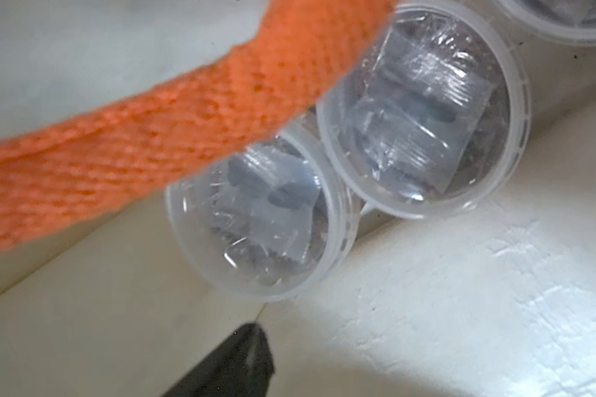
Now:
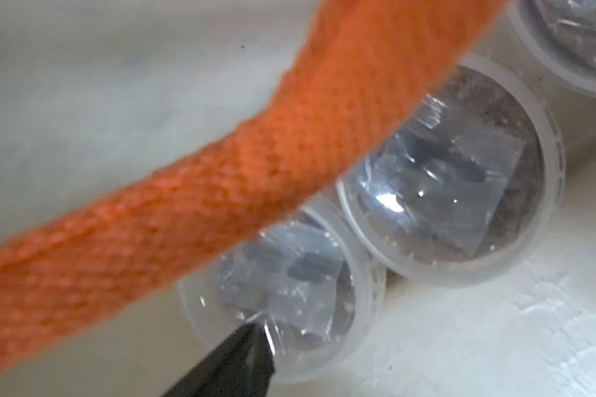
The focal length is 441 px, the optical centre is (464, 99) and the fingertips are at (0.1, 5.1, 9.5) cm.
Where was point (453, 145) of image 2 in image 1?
[427, 87]
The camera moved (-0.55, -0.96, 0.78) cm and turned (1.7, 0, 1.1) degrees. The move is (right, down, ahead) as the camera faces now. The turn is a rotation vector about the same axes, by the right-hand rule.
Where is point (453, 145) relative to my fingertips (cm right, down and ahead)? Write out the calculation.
Match in image 1: (427, 87)
Lens distortion: small, but non-square pixels can throw off triangulation
Depth ≈ 14.1 cm
Right of the camera = (x - centre x) * depth / focal length = (453 - 464) * 14.1 / 441 = -0.4 cm
Down from the camera = (y - centre y) * depth / focal length = (145 - 99) * 14.1 / 441 = 1.5 cm
Offset = (right, down, depth) - fingertips = (-0.4, 1.5, 14.1) - (0.1, 5.1, 9.5) = (-0.5, -3.6, 4.6) cm
Is that point where the fingertips would close? no
